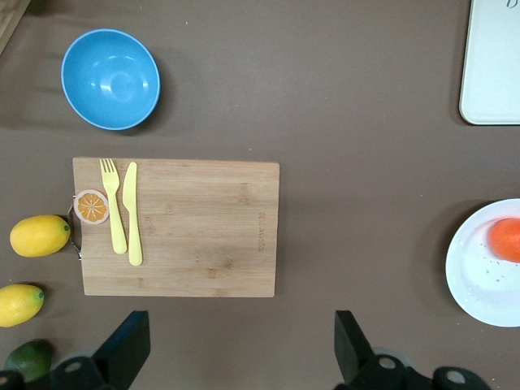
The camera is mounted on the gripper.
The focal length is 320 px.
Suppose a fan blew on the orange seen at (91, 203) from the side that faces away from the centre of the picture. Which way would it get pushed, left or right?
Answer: right
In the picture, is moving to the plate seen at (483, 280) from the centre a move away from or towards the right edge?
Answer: towards
